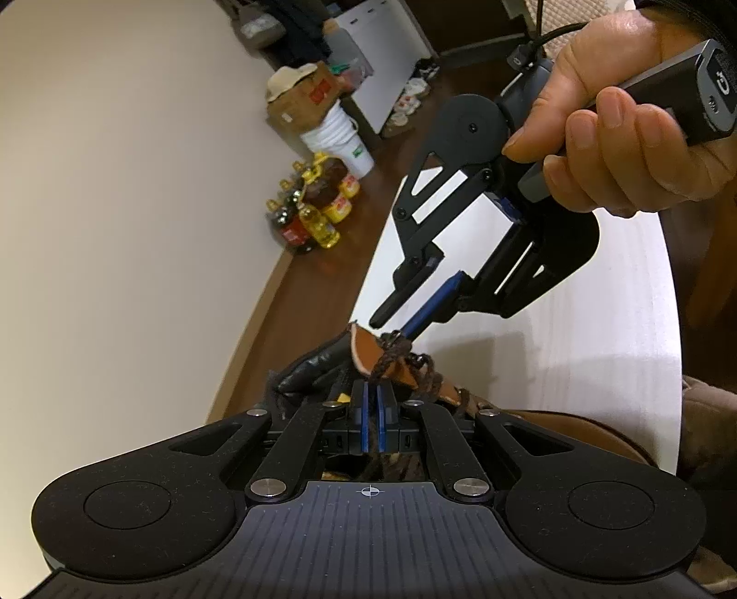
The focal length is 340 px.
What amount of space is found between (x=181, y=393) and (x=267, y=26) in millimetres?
2157

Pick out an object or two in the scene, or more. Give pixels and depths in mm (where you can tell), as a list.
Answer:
- cardboard box [304, 98]: 1641 mm
- white bucket [342, 143]: 1899 mm
- braided brown lace [391, 354]

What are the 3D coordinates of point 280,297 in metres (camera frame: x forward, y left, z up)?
(1.839, 0.520, 0.052)

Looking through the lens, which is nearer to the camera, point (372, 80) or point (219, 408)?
point (219, 408)

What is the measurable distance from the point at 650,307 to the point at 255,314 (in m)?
1.787

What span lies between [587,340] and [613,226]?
153 millimetres

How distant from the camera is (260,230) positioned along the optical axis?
1.800m

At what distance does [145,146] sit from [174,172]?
206mm

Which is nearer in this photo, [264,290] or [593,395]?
[593,395]

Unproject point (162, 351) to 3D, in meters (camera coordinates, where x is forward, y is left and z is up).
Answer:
(1.349, 0.980, -0.207)

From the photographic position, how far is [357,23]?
1.802m

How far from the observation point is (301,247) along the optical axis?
6.324ft

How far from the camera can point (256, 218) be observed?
177.7cm

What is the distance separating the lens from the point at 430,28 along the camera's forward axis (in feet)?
7.723

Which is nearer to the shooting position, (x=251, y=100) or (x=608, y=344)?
(x=608, y=344)

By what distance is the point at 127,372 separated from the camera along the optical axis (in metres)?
1.194

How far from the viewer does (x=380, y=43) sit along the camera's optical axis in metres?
2.006

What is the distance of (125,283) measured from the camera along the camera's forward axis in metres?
1.194
